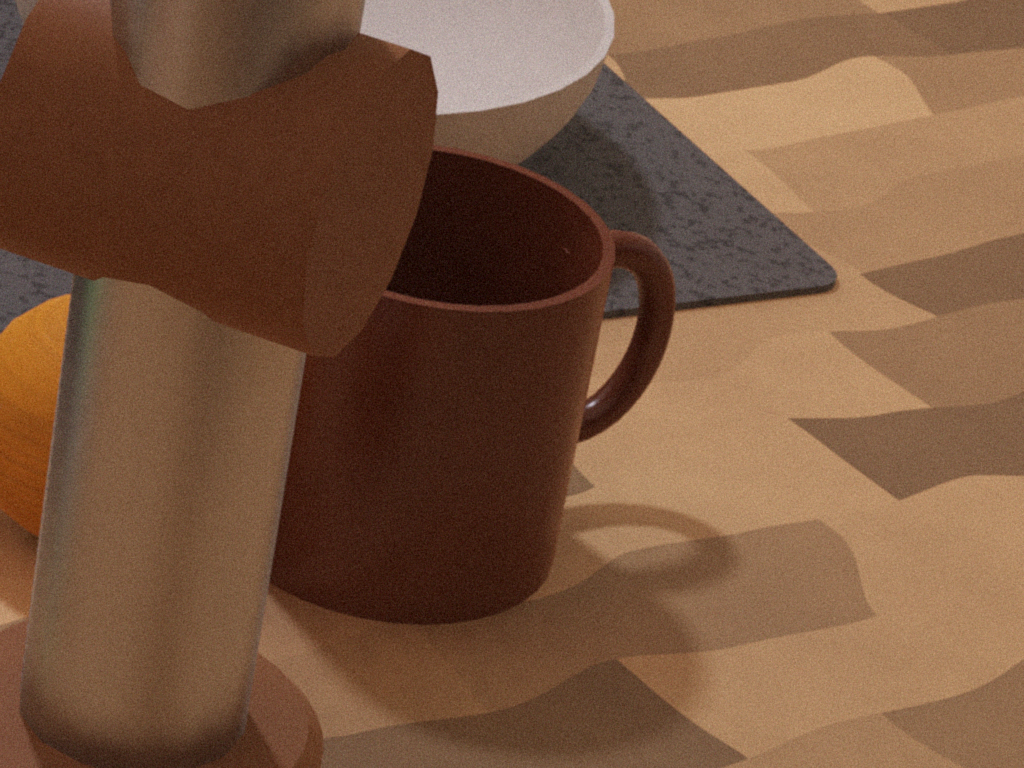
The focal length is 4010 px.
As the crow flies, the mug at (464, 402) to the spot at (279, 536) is 6.5 centimeters.
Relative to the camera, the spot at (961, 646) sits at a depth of 105.0 centimeters.
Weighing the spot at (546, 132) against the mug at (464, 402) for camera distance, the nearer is the mug at (464, 402).
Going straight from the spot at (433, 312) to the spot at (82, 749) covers 15.4 centimeters.
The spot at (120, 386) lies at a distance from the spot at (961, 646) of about 30.1 centimeters.
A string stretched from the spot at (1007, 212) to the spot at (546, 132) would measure 18.4 centimeters.
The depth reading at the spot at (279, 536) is 101.3 centimeters.
